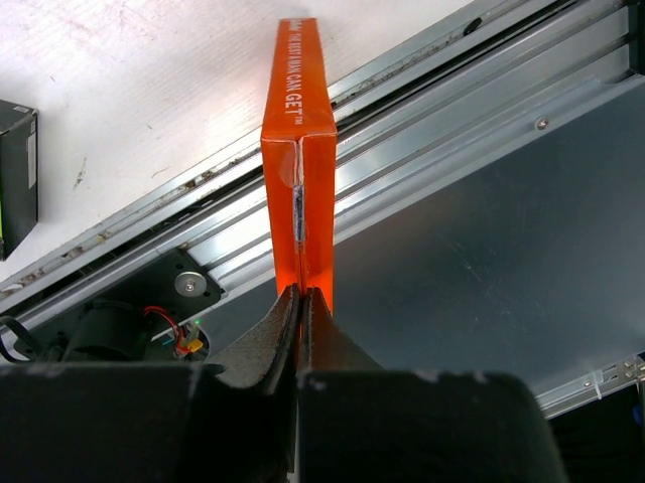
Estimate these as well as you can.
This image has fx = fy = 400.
Input: Is the spot at [94, 79] more than 100 millimetres from where the picture was taken?
a: Yes
b: No
Output: a
Input: Is the spot at [417, 318] more than 700 millimetres from where the picture was taken?
a: No
b: Yes
Output: a
Input: Is the spot at [364, 52] more than 600 millimetres from where the picture was taken?
a: Yes
b: No
Output: b
Input: Is the spot at [300, 323] more than 200 millimetres from where the picture was taken?
a: Yes
b: No
Output: b
Input: Is the spot at [540, 219] more than 170 millimetres from where the picture was taken?
a: Yes
b: No
Output: a
Input: Is the spot at [63, 105] more than 490 millimetres from where the picture was taken?
a: Yes
b: No
Output: b
Input: From this vantage point, how far off is the spot at [28, 122]?
a: 124 millimetres
b: 265 millimetres
c: 566 millimetres
Output: b
